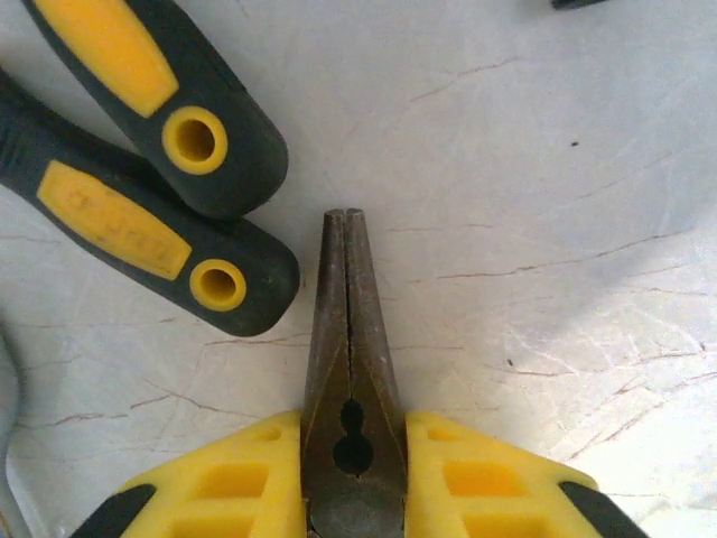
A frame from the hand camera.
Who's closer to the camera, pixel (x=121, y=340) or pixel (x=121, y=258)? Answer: Pixel (x=121, y=258).
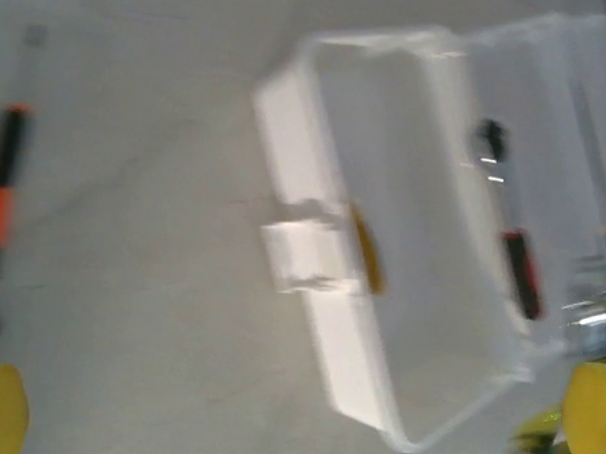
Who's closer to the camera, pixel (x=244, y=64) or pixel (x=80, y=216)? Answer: Pixel (x=80, y=216).
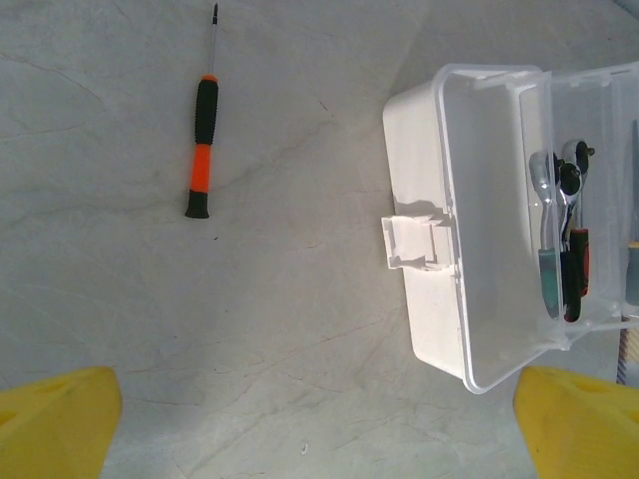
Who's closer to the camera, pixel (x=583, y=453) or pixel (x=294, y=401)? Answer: Pixel (x=583, y=453).
